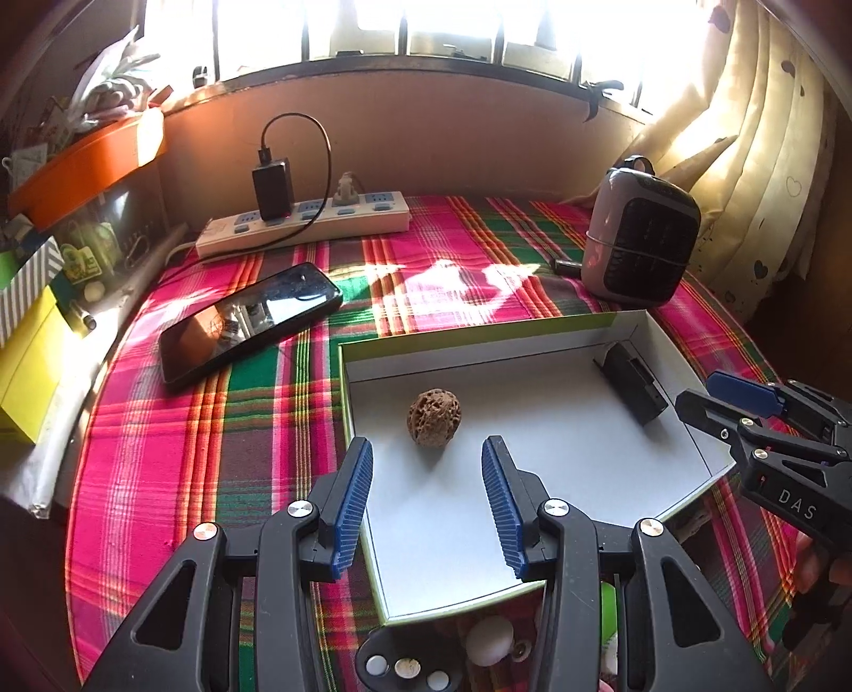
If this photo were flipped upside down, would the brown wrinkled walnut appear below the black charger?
no
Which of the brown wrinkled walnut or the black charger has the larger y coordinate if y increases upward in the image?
the black charger
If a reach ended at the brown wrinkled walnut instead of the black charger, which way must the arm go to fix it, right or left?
left
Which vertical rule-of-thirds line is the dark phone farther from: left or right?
right
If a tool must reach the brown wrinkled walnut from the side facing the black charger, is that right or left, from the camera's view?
left
